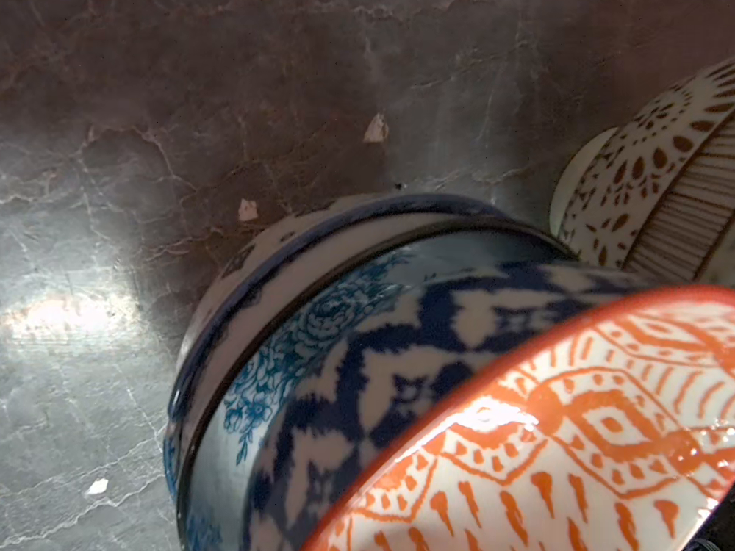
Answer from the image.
Prompt: How far is the pink-striped bowl at 724,175 away from the spot at 253,521? Answer in cm.
Response: roughly 13.7 cm

Prompt: distance from camera to the white lattice bowl at 647,150? Answer in cm.
Response: roughly 16.6 cm

Prompt: Depth of the pink-striped bowl at 724,175 from the viewer? Answer in cm.
Response: roughly 14.6 cm

